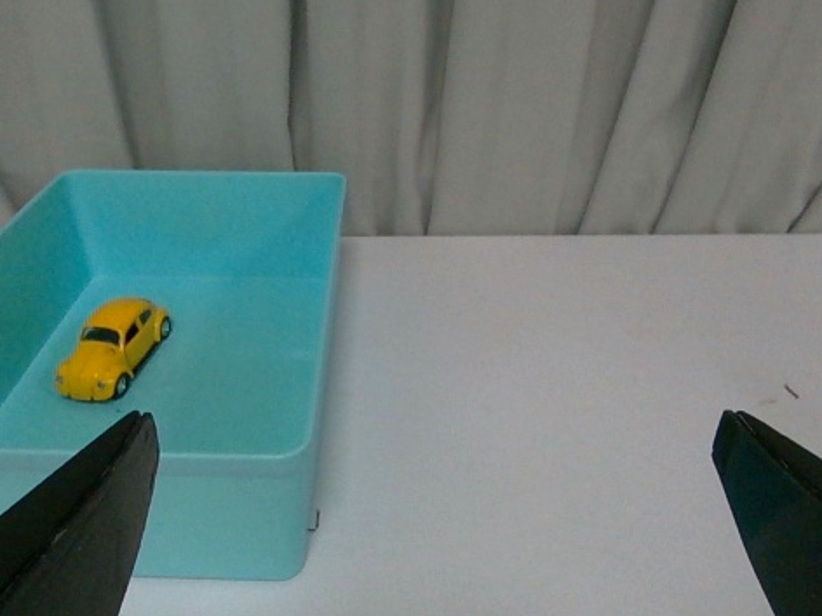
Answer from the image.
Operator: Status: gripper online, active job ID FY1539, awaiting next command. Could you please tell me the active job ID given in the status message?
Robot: FY1539
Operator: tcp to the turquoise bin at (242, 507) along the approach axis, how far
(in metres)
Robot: About 0.143 meters.
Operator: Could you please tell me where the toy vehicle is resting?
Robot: In the turquoise bin
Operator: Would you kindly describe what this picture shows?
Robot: A yellow toy car sits inside a turquoise bin on a white table, with grey curtains behind and dark gripper fingers at the lower left and right edges.
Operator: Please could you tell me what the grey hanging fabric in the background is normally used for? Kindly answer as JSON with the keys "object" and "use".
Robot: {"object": "curtain", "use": "covering a window or screening off an area"}
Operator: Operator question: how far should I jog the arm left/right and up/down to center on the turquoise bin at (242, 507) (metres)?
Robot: Left 0.064 meters, down 0.182 meters.
